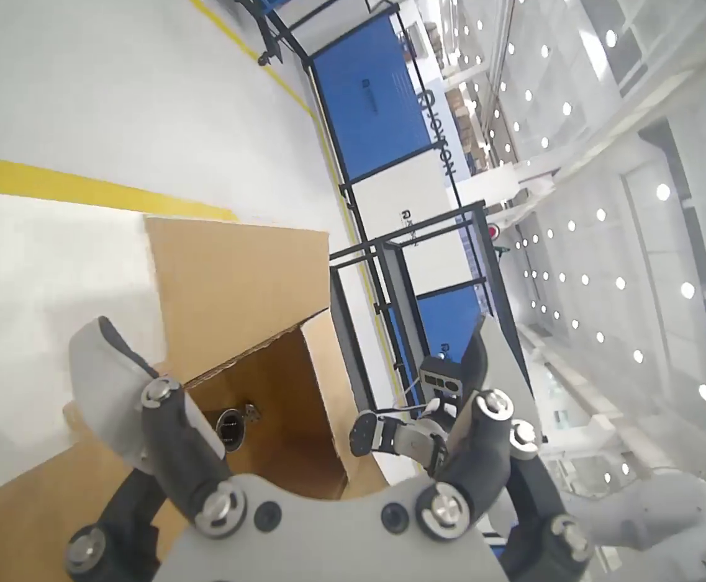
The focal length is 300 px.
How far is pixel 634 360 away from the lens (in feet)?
13.84

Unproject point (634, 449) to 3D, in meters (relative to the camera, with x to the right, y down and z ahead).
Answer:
(3.846, 2.140, 3.858)

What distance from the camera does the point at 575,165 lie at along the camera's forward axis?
3945 mm

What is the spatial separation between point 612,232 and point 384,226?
3.29 metres

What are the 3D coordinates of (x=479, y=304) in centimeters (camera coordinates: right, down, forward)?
(122.9, 13.2, 296.5)

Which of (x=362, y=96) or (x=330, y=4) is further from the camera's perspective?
(x=362, y=96)

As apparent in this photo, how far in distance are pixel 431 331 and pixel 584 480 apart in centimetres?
380.3

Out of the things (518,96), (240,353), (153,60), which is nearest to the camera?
(240,353)

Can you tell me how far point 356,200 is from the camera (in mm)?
3301

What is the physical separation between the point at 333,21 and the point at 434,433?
377.6cm

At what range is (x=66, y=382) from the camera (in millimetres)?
255

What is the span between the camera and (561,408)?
4.77 m

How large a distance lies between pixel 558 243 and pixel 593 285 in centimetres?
87.6

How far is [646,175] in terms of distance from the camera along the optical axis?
11.356ft

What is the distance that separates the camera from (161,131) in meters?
1.23

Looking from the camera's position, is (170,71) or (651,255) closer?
(170,71)

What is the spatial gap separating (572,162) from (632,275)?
5.531ft

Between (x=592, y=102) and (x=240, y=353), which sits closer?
(x=240, y=353)

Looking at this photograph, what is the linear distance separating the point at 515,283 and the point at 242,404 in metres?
5.98

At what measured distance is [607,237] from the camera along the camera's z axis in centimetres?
418.5

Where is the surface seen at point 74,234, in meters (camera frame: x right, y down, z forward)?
(-0.304, -0.064, 0.298)

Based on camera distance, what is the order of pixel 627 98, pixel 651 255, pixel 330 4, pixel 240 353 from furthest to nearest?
pixel 651 255 > pixel 627 98 > pixel 330 4 > pixel 240 353

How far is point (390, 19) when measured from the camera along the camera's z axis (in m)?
2.96
